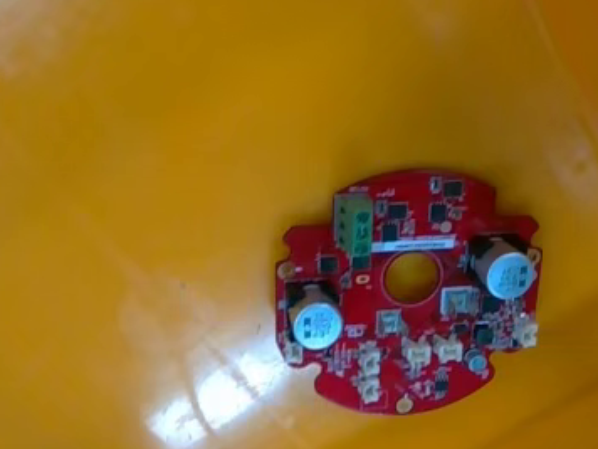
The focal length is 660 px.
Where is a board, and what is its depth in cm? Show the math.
Location: (410, 310)
Endpoints: (276, 291), (536, 291)
Apparent span = 536 - 276 = 260 px
Physical span ≈ 9.0 cm
Depth = focal length * physical span / apparent span = 660 * 9.0 / 260 = 22.8 cm
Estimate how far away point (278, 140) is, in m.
0.203
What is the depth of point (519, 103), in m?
0.207
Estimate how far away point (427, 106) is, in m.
0.204
